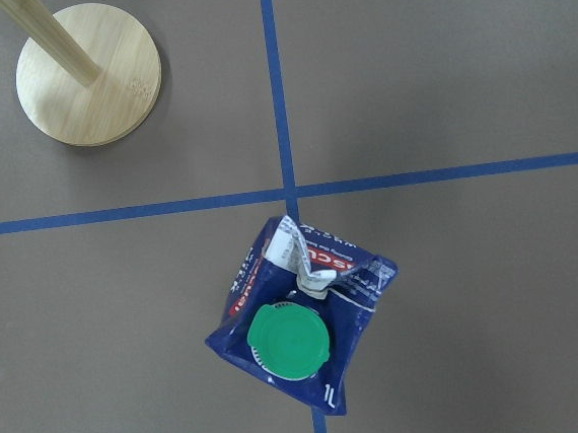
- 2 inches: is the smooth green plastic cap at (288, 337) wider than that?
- No.
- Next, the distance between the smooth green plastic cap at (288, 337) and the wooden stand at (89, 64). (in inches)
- 11.8 inches.
